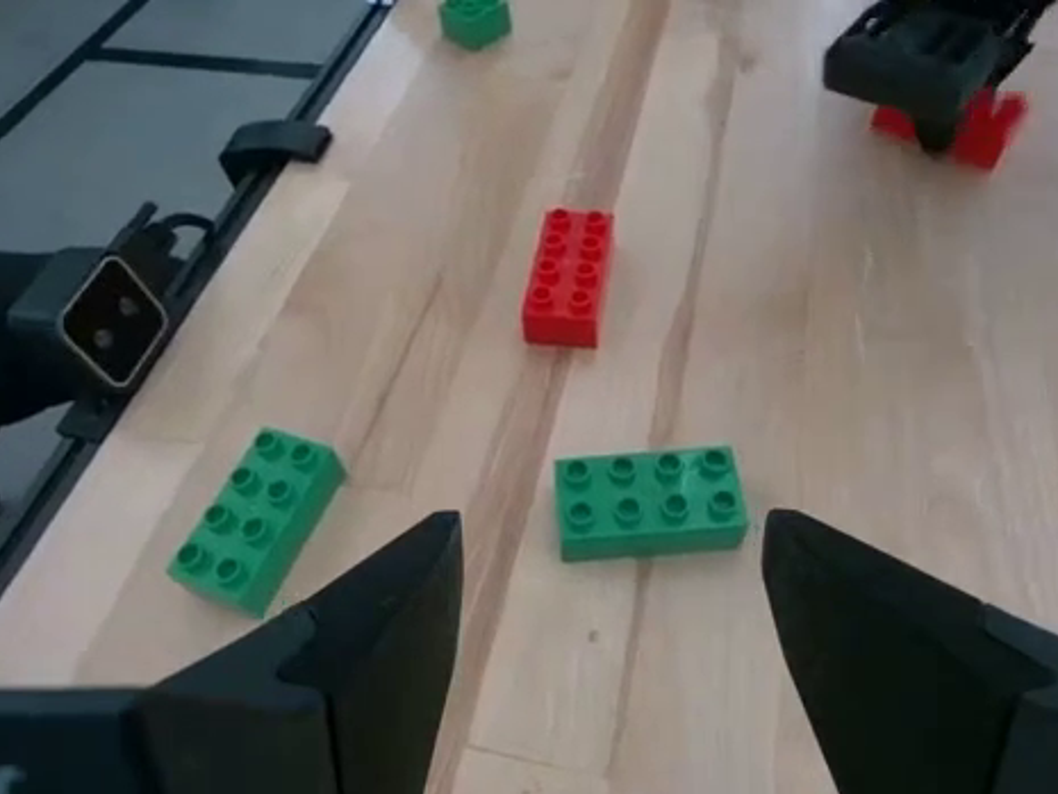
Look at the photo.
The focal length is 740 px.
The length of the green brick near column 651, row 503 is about 6.2 cm.
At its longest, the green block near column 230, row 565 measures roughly 6.3 cm.
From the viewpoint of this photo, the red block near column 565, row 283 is 31.1 cm away.
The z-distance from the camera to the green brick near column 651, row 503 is 25.0 cm.
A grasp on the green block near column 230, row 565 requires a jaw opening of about 3.5 cm.
